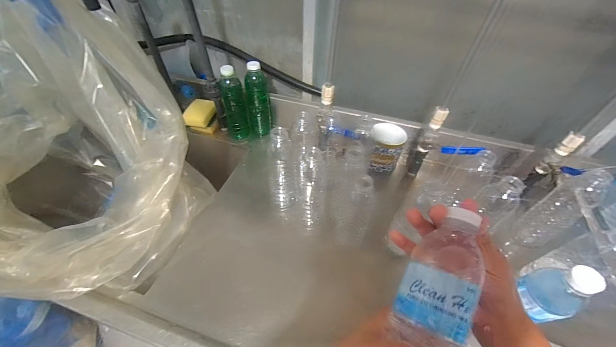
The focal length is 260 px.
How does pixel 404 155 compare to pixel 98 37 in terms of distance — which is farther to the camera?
pixel 404 155

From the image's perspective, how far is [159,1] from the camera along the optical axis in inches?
30.73

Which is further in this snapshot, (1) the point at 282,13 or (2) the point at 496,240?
(1) the point at 282,13

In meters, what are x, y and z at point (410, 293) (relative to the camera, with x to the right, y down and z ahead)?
(0.089, 0.104, 0.224)

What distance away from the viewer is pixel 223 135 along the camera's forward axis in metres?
0.795

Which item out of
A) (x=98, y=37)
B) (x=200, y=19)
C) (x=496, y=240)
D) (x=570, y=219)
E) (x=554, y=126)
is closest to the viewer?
(x=98, y=37)

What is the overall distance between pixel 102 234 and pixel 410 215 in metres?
0.514

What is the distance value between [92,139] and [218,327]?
59.5cm

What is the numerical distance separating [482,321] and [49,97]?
0.731 meters

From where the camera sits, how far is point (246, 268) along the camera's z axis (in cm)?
60.7

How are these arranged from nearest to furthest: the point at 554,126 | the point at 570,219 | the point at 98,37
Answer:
the point at 98,37, the point at 570,219, the point at 554,126

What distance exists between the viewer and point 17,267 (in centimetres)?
46.3

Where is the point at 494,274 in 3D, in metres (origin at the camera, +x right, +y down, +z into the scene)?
(0.181, 0.098, 0.251)

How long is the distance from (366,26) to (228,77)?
41.8 cm

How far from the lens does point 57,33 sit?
41.8 centimetres

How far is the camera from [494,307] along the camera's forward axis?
25.5cm

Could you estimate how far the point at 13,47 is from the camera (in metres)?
0.398

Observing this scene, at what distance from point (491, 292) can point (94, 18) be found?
685 millimetres

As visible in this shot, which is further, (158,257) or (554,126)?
(554,126)

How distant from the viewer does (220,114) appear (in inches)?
28.91

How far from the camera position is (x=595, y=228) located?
0.592 metres

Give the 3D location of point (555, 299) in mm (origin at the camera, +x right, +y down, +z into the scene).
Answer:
(336, 171, 351)

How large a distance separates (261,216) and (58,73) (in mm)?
481
